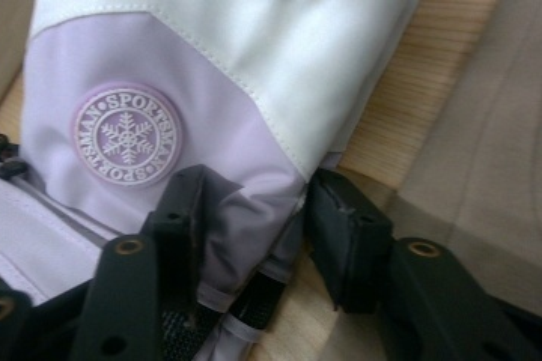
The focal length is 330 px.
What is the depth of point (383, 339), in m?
0.071
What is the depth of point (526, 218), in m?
0.083
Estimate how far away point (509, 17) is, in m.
0.098
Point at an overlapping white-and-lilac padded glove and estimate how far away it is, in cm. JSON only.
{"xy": [225, 84], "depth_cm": 8.6}
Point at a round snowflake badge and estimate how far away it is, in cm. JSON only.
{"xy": [125, 127], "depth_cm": 8.7}
